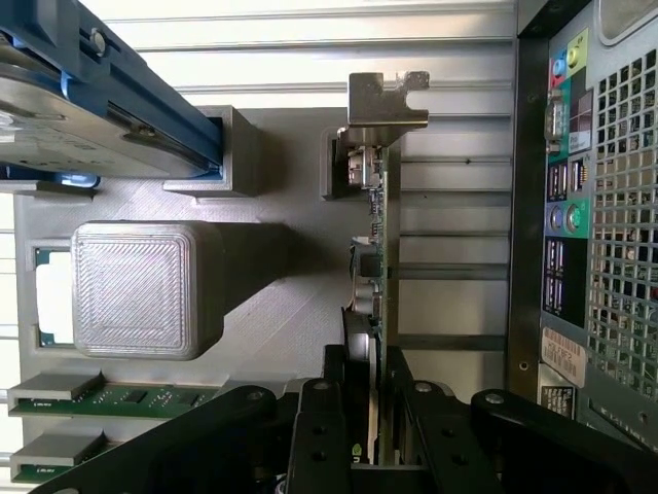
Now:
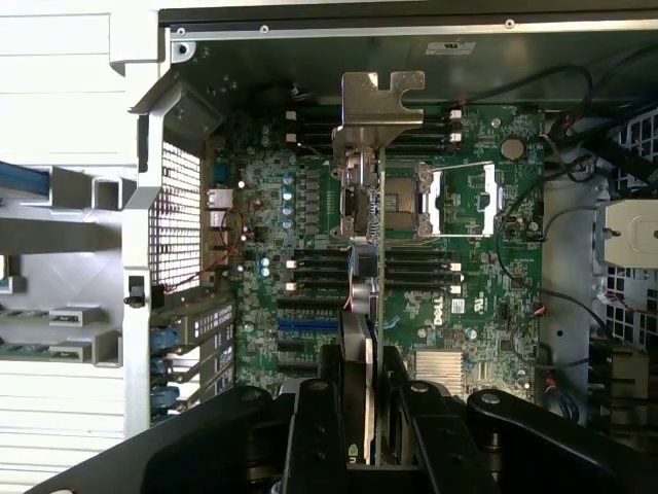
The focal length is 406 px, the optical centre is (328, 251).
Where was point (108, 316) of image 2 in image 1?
hidden
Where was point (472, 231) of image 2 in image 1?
out of view
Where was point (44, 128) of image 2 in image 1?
[175, 43]
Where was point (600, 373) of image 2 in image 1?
out of view
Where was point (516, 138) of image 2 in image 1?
out of view
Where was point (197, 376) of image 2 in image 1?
out of view
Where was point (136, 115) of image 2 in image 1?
out of view
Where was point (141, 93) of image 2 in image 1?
out of view
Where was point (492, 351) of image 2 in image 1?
out of view
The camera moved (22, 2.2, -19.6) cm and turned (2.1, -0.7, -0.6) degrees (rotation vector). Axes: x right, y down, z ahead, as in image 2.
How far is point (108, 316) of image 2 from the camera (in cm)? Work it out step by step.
In image 1: hidden, so can't triangulate
Depth ≈ 41.7 cm
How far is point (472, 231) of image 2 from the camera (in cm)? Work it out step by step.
In image 1: out of view, so can't triangulate
Depth ≈ 37.0 cm
